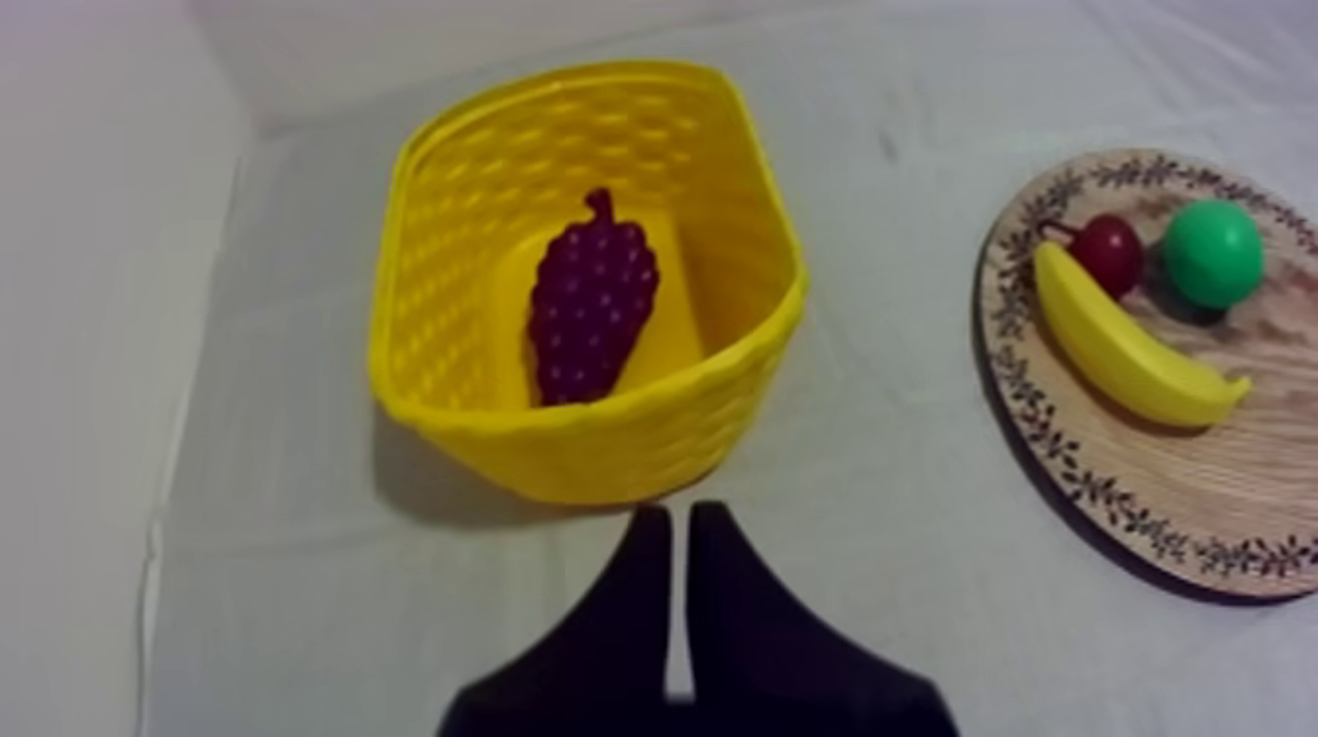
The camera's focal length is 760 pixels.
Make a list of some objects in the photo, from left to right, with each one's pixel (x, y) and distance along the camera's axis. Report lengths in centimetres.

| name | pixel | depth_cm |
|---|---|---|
| yellow plastic basket | [479, 191] | 44.7 |
| purple grape bunch | [593, 294] | 40.1 |
| red cherry | [1107, 247] | 37.6 |
| yellow banana | [1154, 381] | 33.6 |
| green ball | [1213, 249] | 34.9 |
| round wooden plate | [1228, 508] | 31.5 |

